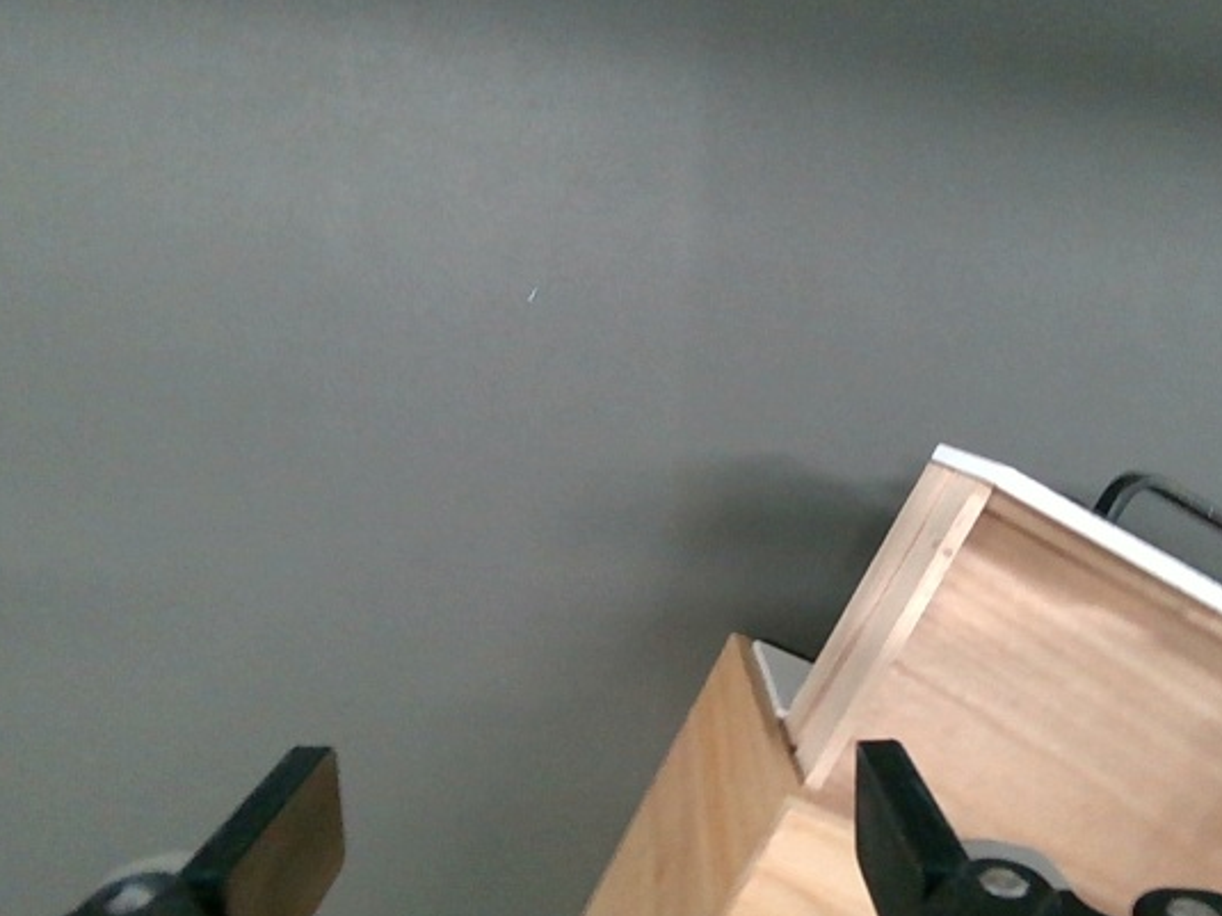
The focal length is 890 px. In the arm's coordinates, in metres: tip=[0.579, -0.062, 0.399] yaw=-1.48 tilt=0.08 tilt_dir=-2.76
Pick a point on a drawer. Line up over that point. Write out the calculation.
Drawer: at (1106, 686)
Where the gripper would land: (627, 459)
Gap right in the image: about 0.259 m
Gap up in the image: about -0.113 m
Image right, in the arm's axes = (cos(yaw), sin(yaw)) = (cos(-1.48), sin(-1.48)) = (0.091, -0.996)
Image up, in the arm's axes = (-sin(yaw), cos(yaw)) = (0.996, 0.091)
Move = gap right * image right + gap up * image up = 0.259 * (0.091, -0.996) + (-0.113) * (0.996, 0.091) = (-0.089, -0.268) m
New position = tip + move = (0.579, -0.062) + (-0.089, -0.268) = (0.490, -0.330) m
Length of the move = sqrt((-0.089)^2 + (-0.268)^2) = 0.282 m
Lined up already (within 0.02 m)? 0.282 >= 0.02, so no
